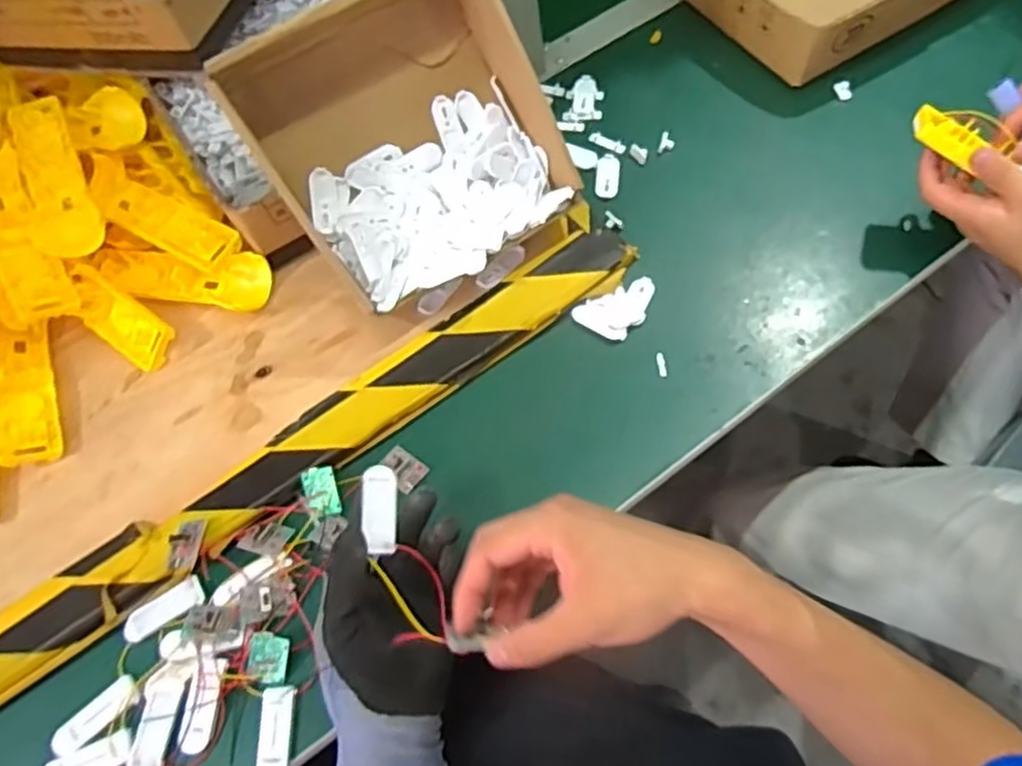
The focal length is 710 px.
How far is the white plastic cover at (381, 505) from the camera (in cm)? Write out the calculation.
Opposite edges: (379, 464), (379, 557)
Real size ≈ 6.1 cm
Apparent size = 557 − 464 = 93 px
Distance from the camera = focal length × real size ÷ apparent size = 710 × 6.1 ÷ 93 = 46.6 cm
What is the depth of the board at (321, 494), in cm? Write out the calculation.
Opposite edges: (315, 466), (325, 517)
Real size ≈ 3.9 cm
Apparent size = √((325 − 315)² + (517 − 466)²) = 52 px
Distance from the camera = focal length × real size ÷ apparent size = 710 × 3.9 ÷ 52 = 53.2 cm
